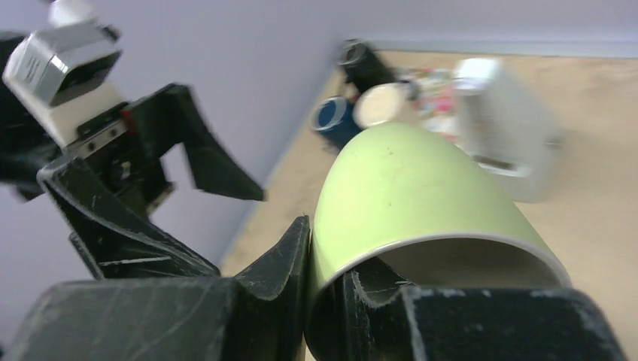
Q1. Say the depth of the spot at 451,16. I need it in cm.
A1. 59.5 cm

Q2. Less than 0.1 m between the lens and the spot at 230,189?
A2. No

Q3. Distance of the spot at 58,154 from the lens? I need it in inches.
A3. 8.8 in

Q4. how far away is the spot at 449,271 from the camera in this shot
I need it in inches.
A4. 5.9 in

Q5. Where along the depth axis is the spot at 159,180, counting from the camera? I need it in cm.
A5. 28.3 cm

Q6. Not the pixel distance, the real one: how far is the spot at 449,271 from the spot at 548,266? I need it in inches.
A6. 2.2 in

